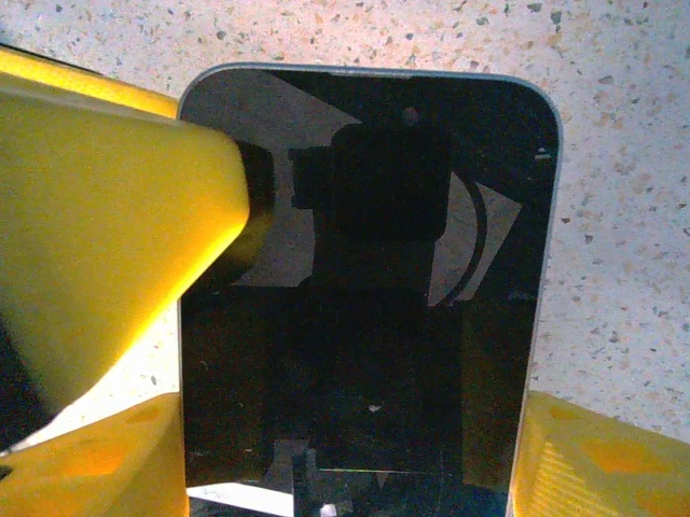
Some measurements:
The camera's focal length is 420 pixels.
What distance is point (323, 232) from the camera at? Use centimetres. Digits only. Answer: 7.8
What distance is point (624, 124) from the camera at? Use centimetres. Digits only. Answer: 11.9
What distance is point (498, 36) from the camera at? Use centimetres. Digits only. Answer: 12.4
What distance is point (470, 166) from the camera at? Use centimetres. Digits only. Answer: 7.4
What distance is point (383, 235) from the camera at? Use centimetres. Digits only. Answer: 7.7
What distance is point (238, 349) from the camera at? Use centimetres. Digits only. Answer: 8.3
